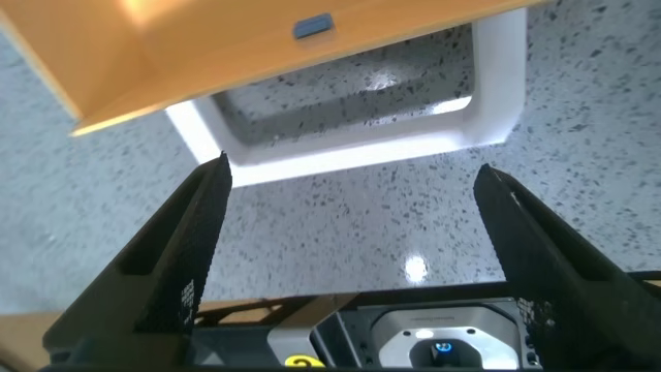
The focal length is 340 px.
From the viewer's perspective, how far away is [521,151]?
170mm

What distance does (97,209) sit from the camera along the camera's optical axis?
0.26 m

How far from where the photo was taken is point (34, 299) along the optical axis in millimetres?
362

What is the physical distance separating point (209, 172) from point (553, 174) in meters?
0.17

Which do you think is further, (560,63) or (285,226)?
(285,226)

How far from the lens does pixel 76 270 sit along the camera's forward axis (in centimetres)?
31.2

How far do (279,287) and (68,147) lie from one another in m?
0.18

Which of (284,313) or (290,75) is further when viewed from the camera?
(284,313)

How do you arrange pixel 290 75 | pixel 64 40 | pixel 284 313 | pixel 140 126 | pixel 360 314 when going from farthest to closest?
pixel 284 313 → pixel 360 314 → pixel 140 126 → pixel 290 75 → pixel 64 40

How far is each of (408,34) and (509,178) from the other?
0.06 m

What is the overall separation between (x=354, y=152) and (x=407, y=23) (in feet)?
0.20

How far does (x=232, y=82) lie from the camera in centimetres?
10.8

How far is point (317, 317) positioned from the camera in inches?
14.25

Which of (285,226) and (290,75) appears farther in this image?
(285,226)

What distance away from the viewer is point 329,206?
0.21 m

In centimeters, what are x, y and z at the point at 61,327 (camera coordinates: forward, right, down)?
(6.5, -5.3, 2.7)

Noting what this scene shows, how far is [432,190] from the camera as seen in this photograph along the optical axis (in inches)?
7.61

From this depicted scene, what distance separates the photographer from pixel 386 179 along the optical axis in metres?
0.19

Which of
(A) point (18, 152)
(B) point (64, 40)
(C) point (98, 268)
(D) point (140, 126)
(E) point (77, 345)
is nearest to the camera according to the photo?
(E) point (77, 345)

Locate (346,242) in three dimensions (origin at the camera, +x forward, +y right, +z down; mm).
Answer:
(229, 13, 36)

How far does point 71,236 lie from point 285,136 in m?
0.23

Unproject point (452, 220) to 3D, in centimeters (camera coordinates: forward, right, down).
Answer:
(20.3, 7.6, 1.9)

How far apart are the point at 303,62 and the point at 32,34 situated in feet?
0.33
